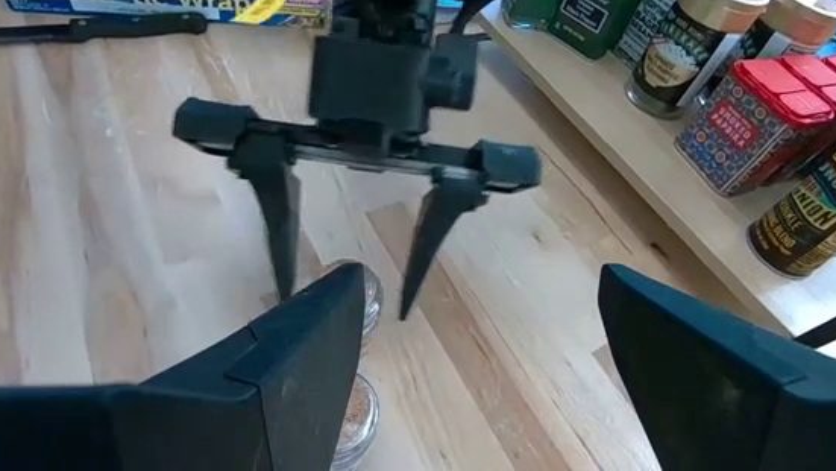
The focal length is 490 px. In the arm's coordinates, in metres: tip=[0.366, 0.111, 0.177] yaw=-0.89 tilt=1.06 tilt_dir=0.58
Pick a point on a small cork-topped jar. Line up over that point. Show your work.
Small cork-topped jar: pixel (360, 423)
Spot straight below the gripper: (390, 468)
Error right in the image ≈ -0.019 m
Error up in the image ≈ 0.018 m
Image right, in the arm's axes = (cos(yaw), sin(yaw)) = (cos(-0.89), sin(-0.89)) = (0.629, -0.777)
Image up, in the arm's axes = (-sin(yaw), cos(yaw)) = (0.777, 0.629)
Move = error right × image right + error up × image up = -0.019 × (0.629, -0.777) + 0.018 × (0.777, 0.629) = (0.002, 0.026) m
Goal = tip + move = (0.366, 0.111) + (0.002, 0.026) = (0.368, 0.137) m
Distance to move = √(0.002² + 0.026²) = 0.026 m
Lined up before the move (within 0.02 m)? 0.026 ≥ 0.02, so no
